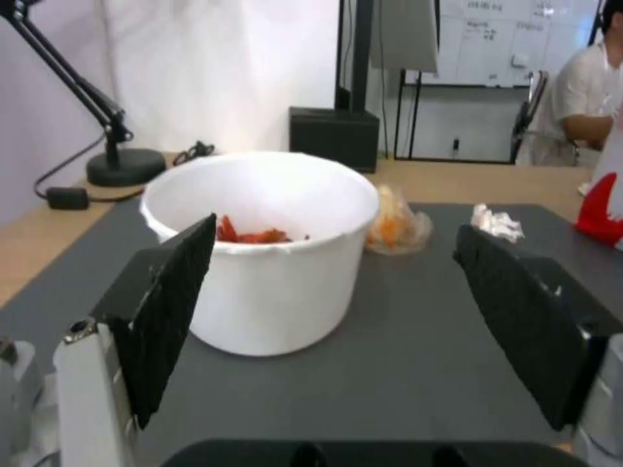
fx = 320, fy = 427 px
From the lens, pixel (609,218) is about 46 cm away.
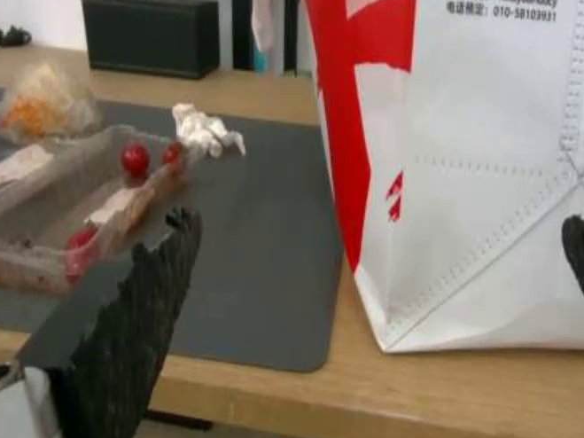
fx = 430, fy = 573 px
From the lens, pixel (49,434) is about 8 cm away.
